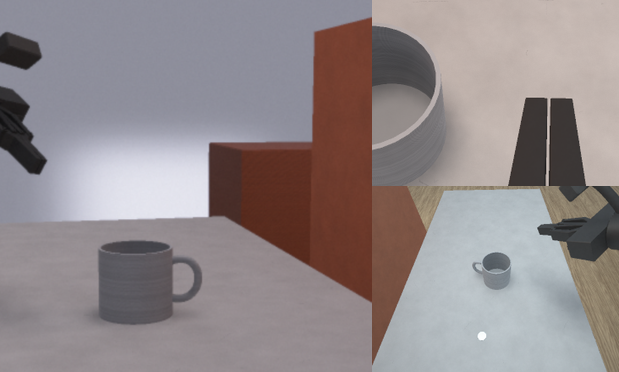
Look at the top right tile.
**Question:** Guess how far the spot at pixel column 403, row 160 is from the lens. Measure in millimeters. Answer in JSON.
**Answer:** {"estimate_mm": 268}

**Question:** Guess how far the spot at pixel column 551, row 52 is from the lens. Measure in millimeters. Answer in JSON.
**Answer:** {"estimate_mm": 376}

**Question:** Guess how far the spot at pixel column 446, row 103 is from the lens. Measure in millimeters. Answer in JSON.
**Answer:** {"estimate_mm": 343}

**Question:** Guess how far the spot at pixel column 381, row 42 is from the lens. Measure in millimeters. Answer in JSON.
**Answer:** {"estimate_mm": 291}

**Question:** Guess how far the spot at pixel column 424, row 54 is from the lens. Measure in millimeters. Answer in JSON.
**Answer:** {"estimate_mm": 278}

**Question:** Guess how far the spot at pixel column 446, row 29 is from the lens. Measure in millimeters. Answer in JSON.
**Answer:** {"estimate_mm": 379}

